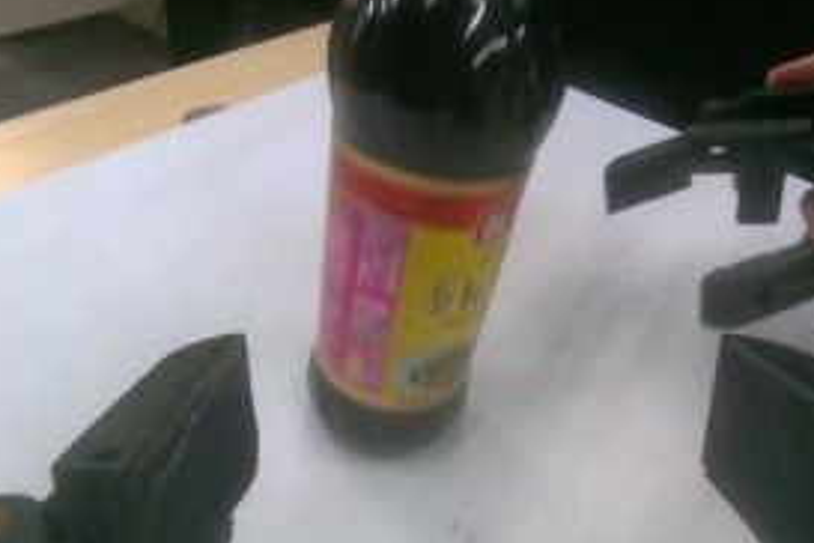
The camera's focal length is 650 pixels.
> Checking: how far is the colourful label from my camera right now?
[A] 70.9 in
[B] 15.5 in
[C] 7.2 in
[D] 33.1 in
C
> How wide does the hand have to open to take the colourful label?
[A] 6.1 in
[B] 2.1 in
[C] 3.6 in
B
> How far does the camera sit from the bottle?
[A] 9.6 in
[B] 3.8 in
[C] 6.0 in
C
